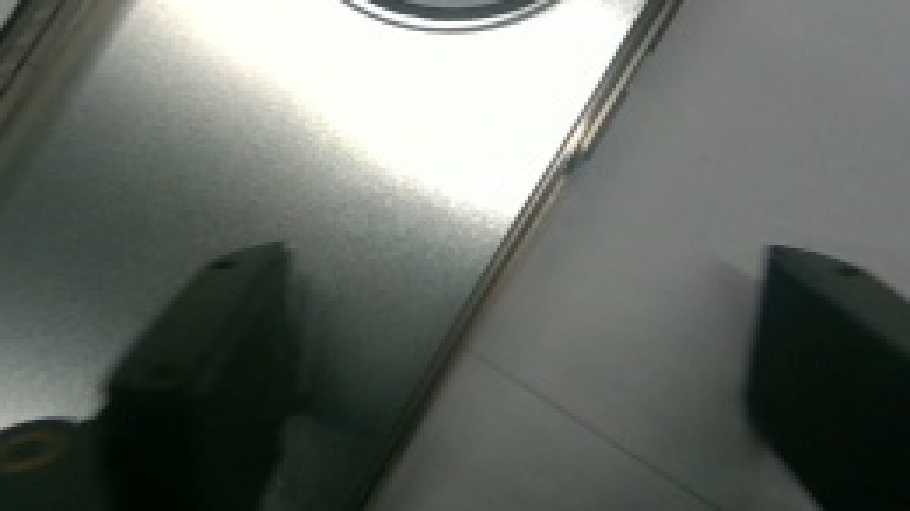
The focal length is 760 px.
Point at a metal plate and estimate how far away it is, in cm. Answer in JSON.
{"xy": [215, 106], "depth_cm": 11.6}
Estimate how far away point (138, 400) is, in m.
0.061
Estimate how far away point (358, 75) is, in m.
0.115
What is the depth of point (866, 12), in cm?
11.3
